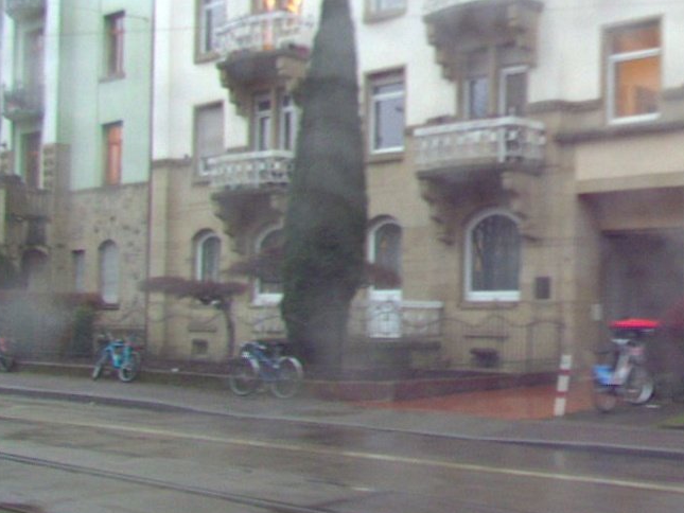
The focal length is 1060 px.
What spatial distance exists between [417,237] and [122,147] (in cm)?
1334

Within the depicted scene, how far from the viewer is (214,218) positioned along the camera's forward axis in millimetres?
31945

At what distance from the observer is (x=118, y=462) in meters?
11.3

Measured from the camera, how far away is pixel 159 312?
108 feet

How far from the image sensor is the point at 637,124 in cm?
2088

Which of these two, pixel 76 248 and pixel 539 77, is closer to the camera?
pixel 539 77

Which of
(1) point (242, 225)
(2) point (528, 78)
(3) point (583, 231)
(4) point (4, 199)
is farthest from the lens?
(4) point (4, 199)

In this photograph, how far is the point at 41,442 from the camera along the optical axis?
533 inches

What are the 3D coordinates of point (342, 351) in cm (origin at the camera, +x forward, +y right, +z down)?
(2000, 7, 171)

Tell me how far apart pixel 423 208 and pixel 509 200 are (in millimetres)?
3104

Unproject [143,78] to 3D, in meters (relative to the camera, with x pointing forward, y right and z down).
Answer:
(34.83, -5.83, -5.29)

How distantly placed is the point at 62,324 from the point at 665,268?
21386 millimetres

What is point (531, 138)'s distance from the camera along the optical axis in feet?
72.9

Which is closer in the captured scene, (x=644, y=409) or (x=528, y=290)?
(x=644, y=409)

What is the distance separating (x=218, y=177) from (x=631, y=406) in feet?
53.0

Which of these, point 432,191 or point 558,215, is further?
point 432,191

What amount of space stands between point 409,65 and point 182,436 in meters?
14.0

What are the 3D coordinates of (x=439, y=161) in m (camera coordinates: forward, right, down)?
(23.04, 2.13, -2.01)

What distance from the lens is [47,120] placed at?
38.2 metres

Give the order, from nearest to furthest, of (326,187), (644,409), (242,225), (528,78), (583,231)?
(644,409)
(326,187)
(583,231)
(528,78)
(242,225)

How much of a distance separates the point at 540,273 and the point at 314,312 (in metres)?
5.26

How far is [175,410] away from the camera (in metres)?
18.3

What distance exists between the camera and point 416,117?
2583 cm
